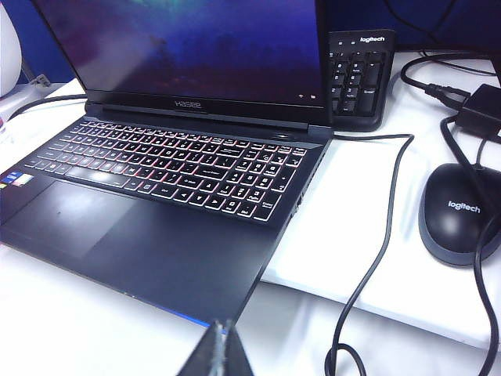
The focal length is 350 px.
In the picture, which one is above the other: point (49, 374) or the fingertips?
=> the fingertips
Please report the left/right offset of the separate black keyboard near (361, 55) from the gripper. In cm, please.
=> right 13.0cm
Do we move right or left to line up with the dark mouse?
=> right
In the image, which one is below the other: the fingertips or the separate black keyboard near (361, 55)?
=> the fingertips
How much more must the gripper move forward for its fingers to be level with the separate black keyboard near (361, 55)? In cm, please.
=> 39.5cm
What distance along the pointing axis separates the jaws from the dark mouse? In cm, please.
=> 14.2cm
